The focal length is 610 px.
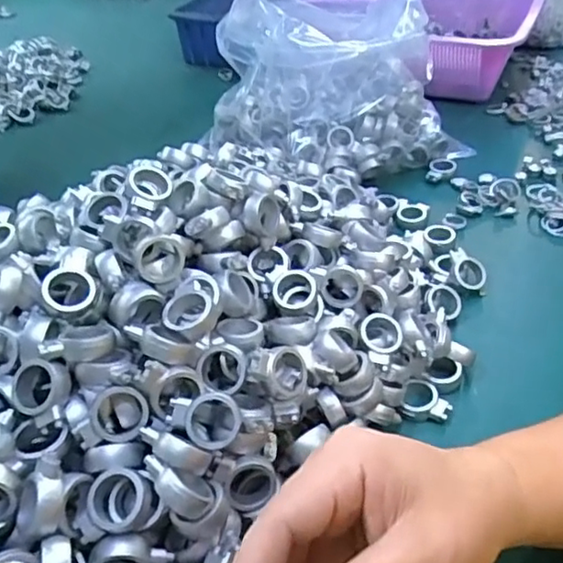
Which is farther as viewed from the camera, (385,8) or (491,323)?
(385,8)

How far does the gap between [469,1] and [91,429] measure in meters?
0.67

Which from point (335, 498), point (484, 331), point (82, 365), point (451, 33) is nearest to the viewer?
point (335, 498)

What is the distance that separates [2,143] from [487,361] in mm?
606

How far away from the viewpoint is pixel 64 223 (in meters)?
0.35

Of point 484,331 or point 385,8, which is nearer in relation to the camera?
point 484,331

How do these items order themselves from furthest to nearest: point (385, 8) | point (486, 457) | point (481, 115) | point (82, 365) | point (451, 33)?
point (451, 33), point (481, 115), point (385, 8), point (82, 365), point (486, 457)

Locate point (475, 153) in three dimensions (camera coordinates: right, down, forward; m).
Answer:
(0.191, -0.126, 0.587)

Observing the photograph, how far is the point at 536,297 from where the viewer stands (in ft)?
1.44

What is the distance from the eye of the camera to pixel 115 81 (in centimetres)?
79.2

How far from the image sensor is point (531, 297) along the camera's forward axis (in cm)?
43.8

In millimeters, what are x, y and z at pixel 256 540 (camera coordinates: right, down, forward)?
(-8, 87, 208)

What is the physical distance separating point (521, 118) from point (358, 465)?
519 millimetres

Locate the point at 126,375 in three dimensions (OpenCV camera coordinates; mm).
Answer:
(-71, 43, 286)

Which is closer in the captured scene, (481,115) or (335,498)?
(335,498)

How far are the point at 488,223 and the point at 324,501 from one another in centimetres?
35.3

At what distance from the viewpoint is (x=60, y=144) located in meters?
0.74

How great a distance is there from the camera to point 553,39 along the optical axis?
2.376 ft

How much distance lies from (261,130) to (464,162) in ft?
0.64

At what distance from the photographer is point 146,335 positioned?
0.29 m

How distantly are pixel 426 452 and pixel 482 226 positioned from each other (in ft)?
1.00

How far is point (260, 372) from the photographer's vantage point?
303 mm

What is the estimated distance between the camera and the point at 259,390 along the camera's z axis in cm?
31.4
